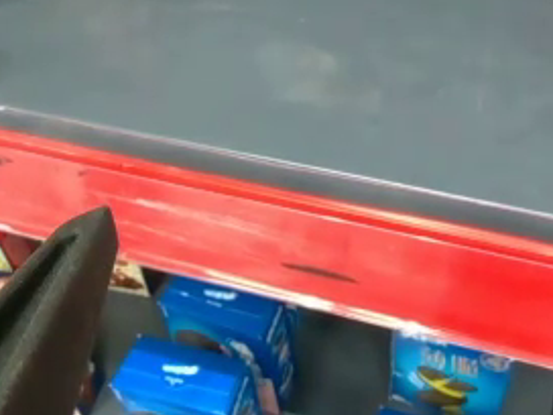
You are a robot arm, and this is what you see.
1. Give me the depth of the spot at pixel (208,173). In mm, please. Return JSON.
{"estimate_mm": 240}
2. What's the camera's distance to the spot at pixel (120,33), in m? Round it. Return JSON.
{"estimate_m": 0.30}
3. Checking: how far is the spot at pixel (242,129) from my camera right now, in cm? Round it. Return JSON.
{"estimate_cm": 25}
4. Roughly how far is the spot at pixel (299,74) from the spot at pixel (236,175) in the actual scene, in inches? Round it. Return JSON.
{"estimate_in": 2}
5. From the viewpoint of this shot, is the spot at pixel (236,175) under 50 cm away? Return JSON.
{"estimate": true}
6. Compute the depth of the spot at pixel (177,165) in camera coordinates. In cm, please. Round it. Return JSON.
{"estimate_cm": 25}
